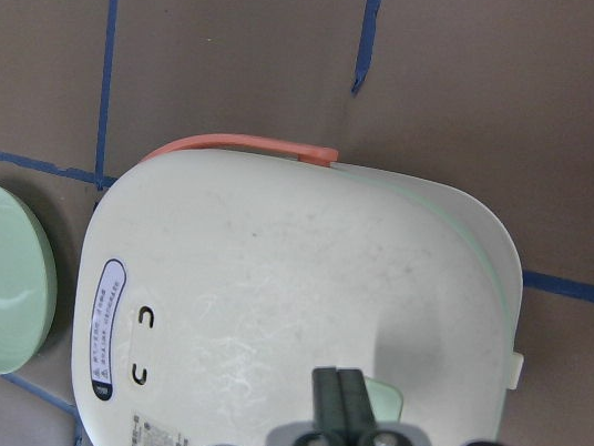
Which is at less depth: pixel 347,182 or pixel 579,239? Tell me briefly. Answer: Pixel 347,182 is closest.
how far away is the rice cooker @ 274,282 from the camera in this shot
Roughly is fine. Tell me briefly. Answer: Approximately 0.18 meters.
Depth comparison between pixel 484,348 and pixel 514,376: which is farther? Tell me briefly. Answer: Pixel 514,376 is the farther one.
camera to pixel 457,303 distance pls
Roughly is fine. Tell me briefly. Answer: I'd say 0.16 meters.
